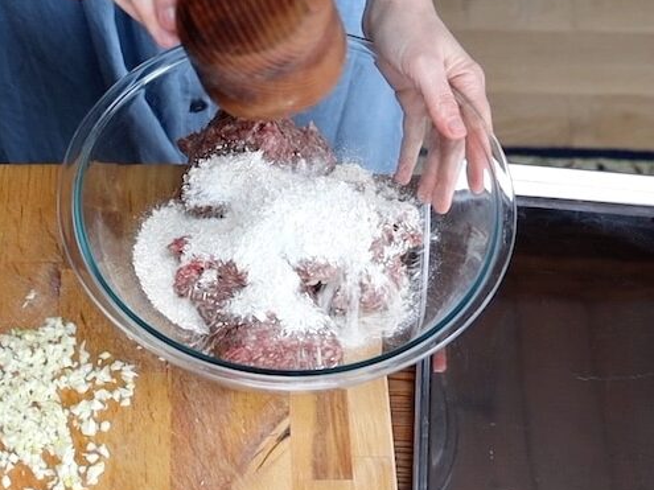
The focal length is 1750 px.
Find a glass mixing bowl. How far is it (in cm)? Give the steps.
Location: (153, 175)
Endpoints: (62, 178), (506, 258)
Size in pixels = √((506 − 62)² + (258 − 178)²) = 451 px
Real size ≈ 29.3 cm
Depth = focal length × real size ÷ size in pixels = 1750 × 29.3 ÷ 451 = 113.7 cm
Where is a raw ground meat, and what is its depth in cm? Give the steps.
Location: (311, 272)
Endpoints: (231, 116), (316, 367)
Size in pixels = √((316 − 231)² + (367 − 116)²) = 265 px
Real size ≈ 16.6 cm
Depth = focal length × real size ÷ size in pixels = 1750 × 16.6 ÷ 265 = 109.6 cm
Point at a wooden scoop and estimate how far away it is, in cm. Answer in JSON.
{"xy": [262, 28], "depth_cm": 91.4}
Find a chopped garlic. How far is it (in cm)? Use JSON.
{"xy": [32, 412], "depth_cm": 112.3}
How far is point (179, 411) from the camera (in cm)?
112.8
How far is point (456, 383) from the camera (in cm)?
116.1
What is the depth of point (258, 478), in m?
1.101
